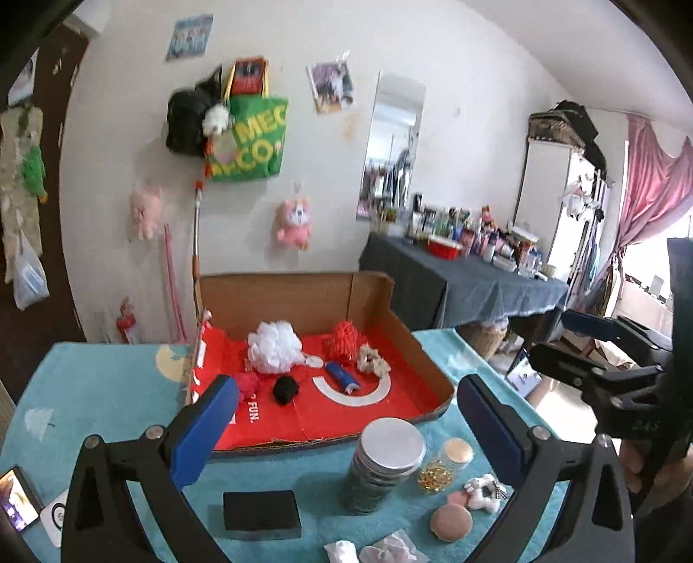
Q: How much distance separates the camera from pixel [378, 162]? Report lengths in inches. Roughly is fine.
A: Roughly 50 inches from the viewpoint.
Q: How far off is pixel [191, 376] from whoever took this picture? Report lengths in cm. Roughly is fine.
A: Around 31 centimeters.
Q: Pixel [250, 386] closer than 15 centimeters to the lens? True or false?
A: false
